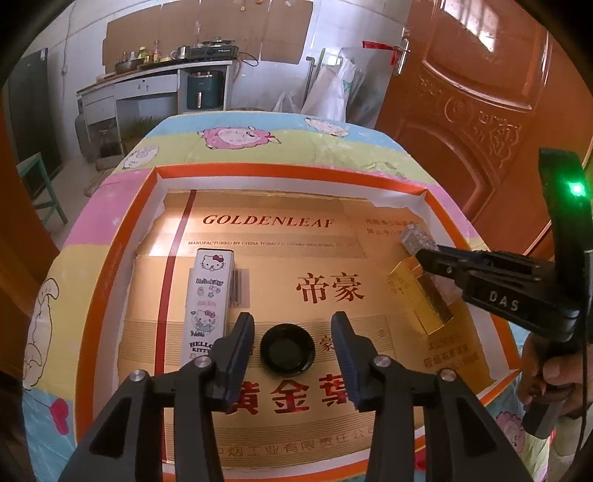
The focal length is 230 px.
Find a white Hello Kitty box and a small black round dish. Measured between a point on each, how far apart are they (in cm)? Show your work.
White Hello Kitty box: at (209, 300), depth ≈ 12.0 cm
Small black round dish: at (287, 350), depth ≈ 11.4 cm
Offset in the image plane ≈ 5.1 cm
Depth offset = 12.0 - 11.4 = 0.6 cm
Straight-line distance = √(offset in the image plane² + depth offset²) = √(5.1² + 0.6²) = 5.1 cm
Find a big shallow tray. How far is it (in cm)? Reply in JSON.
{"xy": [111, 259], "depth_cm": 11.0}
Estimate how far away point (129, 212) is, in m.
0.133
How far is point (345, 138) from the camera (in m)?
0.377
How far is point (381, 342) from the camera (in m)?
0.136
